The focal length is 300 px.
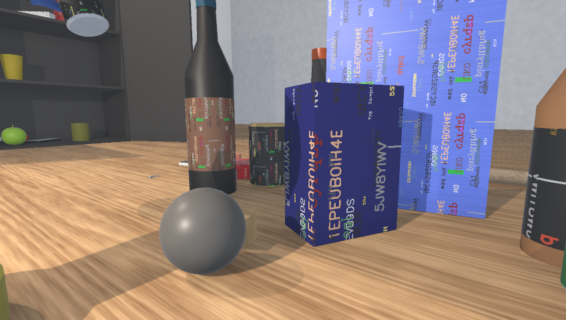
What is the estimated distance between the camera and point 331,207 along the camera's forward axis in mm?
283

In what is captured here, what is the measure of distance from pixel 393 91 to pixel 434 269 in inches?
6.55

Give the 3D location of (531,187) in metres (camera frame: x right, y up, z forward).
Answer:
(0.217, -0.024, 0.260)

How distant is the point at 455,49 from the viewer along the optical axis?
1.125 feet

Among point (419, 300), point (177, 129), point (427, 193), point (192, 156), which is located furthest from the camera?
point (177, 129)

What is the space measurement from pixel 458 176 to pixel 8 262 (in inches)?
18.30

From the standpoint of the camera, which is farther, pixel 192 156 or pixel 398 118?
pixel 192 156

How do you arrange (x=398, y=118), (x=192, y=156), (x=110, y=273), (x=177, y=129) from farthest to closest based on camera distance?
(x=177, y=129) → (x=192, y=156) → (x=398, y=118) → (x=110, y=273)

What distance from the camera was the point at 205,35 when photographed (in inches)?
17.43

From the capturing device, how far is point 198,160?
45.0cm

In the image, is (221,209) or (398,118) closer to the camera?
(221,209)

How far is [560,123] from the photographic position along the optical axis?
234 millimetres

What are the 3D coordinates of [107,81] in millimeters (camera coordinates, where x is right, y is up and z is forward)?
(-915, 411, 1546)

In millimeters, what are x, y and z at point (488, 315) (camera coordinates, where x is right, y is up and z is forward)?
(128, -97, 184)

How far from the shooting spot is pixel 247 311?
189 mm

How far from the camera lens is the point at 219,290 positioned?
21.2 cm

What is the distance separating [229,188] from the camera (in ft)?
1.55

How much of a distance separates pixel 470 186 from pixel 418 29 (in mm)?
198

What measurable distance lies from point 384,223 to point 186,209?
0.676 ft

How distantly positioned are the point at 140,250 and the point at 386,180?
0.25 meters

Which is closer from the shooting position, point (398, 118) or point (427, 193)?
point (398, 118)

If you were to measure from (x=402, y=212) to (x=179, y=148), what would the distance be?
94.9cm

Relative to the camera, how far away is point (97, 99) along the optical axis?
5.209 ft
